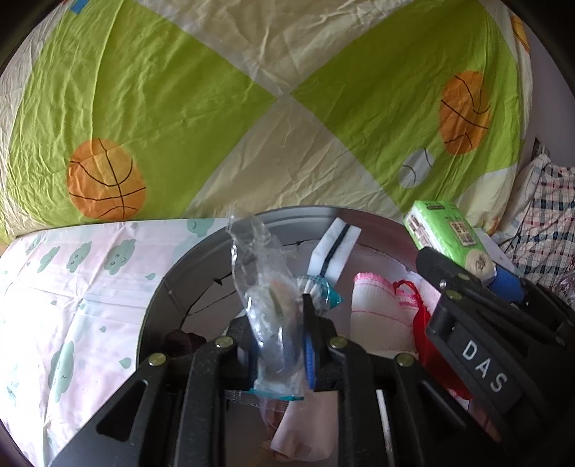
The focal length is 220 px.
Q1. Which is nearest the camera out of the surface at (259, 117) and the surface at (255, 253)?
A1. the surface at (255, 253)

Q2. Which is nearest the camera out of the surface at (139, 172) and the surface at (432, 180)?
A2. the surface at (139, 172)

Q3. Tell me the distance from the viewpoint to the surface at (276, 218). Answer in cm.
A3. 20.8cm

